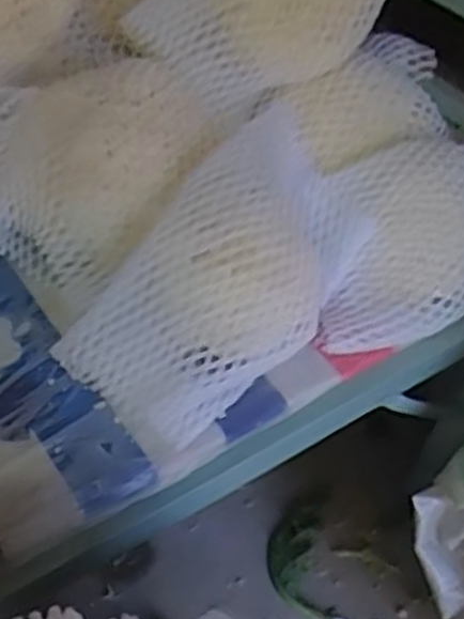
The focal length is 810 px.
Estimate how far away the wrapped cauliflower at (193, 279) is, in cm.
62.2
